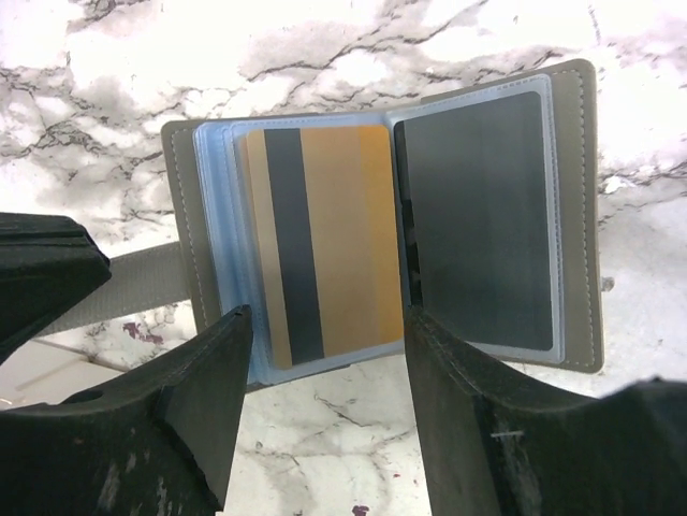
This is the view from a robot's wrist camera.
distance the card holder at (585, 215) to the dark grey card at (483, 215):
32 mm
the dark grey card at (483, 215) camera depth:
147 mm
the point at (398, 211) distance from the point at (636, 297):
96 mm
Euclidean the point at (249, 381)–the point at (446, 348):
83 mm
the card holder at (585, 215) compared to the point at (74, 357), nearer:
the card holder at (585, 215)
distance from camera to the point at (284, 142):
144 mm
